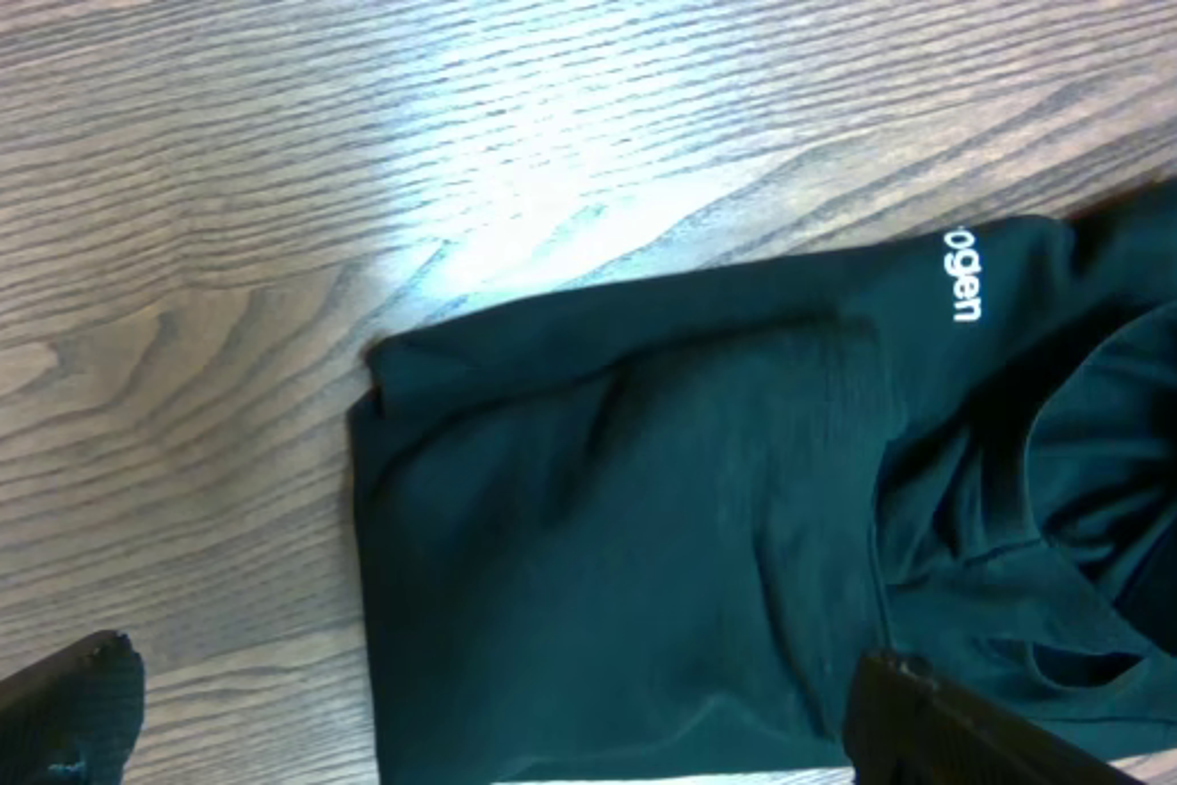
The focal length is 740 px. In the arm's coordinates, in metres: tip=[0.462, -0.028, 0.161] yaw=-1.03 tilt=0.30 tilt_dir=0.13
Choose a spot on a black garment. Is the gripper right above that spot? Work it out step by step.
Black garment: at (731, 475)
Spot straight below the gripper: (442, 450)
Error right in the image ≈ 0.087 m
Error up in the image ≈ -0.008 m
Image right, in the arm's axes = (cos(yaw), sin(yaw)) = (cos(-1.03), sin(-1.03)) = (0.515, -0.857)
Image up, in the arm's axes = (-sin(yaw), cos(yaw)) = (0.857, 0.515)
Move = error right × image right + error up × image up = 0.087 × (0.515, -0.857) + (-0.008) × (0.857, 0.515) = (0.038, -0.079) m
Goal = tip + move = (0.462, -0.028) + (0.038, -0.079) = (0.500, -0.107) m
Distance to move = √(0.038² + (-0.079)²) = 0.088 m
Lined up (within 0.02 m)? 0.088 ≥ 0.02, so no
